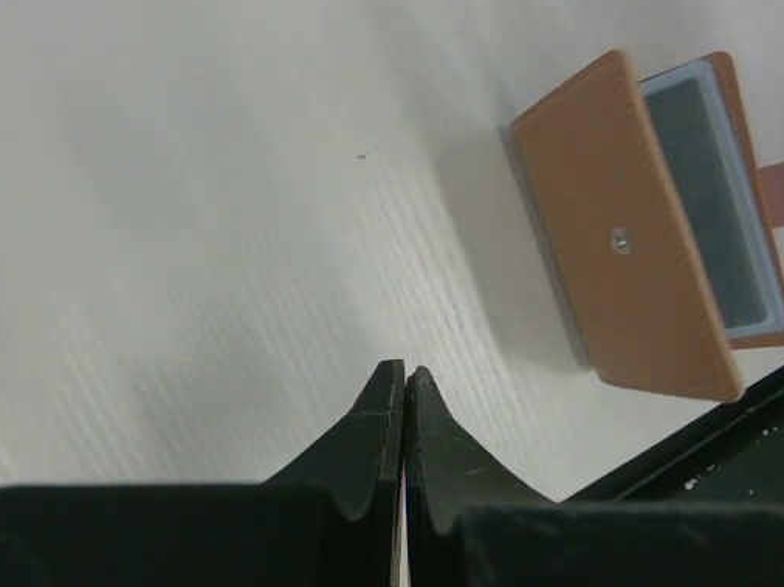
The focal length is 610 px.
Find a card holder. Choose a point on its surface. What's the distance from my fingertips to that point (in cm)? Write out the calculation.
Where the fingertips would meet: at (402, 382), depth: about 14.9 cm
Card holder: at (623, 237), depth: about 19.1 cm
Ahead = object depth - fingertip depth = 19.1 - 14.9 = 4.2 cm
Right of the fingertips: about 7.0 cm
Down from the fingertips: about -4.0 cm
Total distance = sqrt(ahead^2 + right^2 + down^2) = sqrt(4.2^2 + 7.0^2 + (-4.0)^2) = 9.1 cm
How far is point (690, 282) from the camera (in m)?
0.172
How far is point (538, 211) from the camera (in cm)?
23.8
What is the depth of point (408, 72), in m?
0.226
